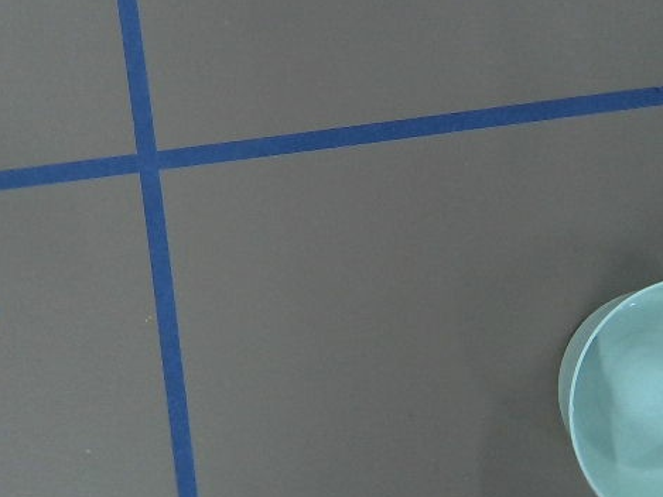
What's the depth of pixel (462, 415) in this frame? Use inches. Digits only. 13.6
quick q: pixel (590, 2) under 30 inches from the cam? yes
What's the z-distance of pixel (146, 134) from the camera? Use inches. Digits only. 13.2
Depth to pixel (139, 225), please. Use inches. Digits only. 13.3
